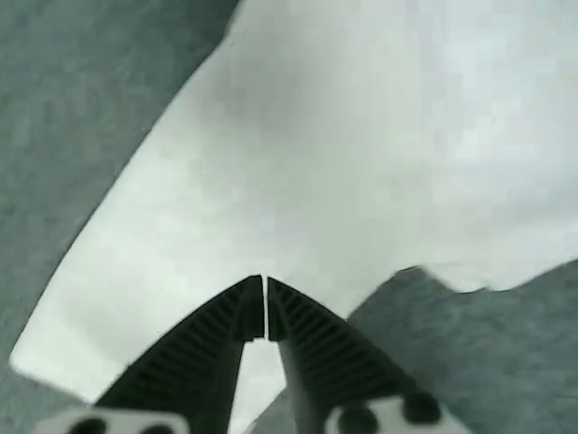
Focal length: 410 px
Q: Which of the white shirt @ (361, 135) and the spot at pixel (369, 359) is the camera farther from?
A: The white shirt @ (361, 135) is further away.
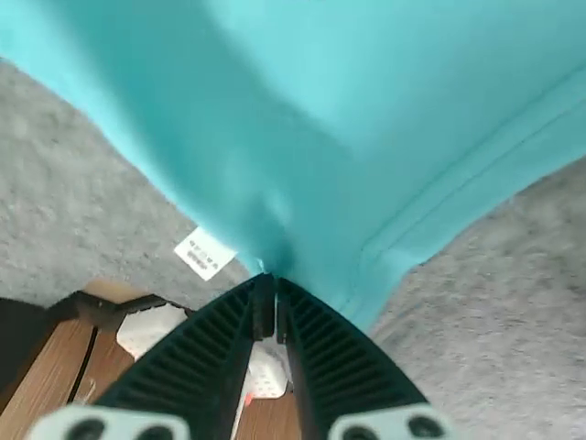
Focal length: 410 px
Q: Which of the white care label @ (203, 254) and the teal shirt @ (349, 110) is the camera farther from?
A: The white care label is further away.
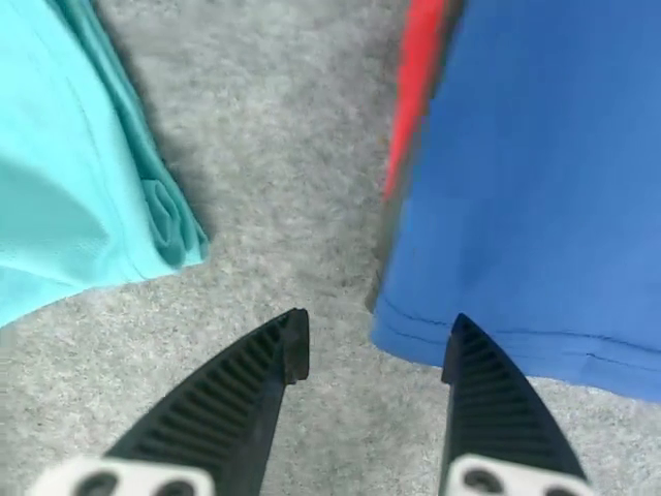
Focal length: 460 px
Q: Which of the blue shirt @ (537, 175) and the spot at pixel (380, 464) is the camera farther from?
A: The spot at pixel (380, 464) is further away.
